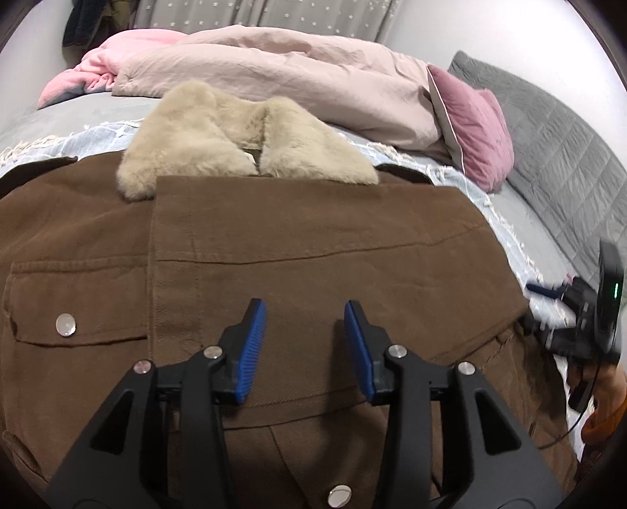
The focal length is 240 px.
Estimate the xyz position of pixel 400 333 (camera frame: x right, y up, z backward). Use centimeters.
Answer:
(5.8, -5.0, -13.3)

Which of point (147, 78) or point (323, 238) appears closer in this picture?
point (323, 238)

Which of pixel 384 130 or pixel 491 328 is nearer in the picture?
pixel 491 328

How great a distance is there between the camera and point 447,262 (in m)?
0.188

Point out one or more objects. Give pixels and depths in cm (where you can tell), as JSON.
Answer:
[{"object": "shiny snap button", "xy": [66, 323]}, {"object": "big brown coat", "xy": [313, 243], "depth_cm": 15.7}, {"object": "crumpled pinkish quilt", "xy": [282, 74], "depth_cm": 35.5}, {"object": "fluffy tan collar", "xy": [243, 141], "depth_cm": 20.8}, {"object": "dark pink pillow", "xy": [470, 121], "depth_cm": 44.5}, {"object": "gray bed cover", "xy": [564, 156]}]

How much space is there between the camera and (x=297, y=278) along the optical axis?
138 mm

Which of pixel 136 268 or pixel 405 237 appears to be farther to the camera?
pixel 405 237

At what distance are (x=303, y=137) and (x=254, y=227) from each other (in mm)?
128

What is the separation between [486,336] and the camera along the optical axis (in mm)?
147

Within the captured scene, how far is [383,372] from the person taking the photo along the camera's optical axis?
0.070 meters

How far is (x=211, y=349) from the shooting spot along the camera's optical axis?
0.248 feet

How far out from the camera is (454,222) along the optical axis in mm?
232

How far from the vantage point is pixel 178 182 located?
0.151 metres

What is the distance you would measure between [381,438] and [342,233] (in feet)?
0.440

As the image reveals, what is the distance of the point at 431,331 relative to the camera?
0.140m

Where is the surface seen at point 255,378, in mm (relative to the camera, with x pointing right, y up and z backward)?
(-22, -57, -96)

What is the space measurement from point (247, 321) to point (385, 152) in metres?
0.438

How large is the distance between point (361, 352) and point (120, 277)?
13.1cm
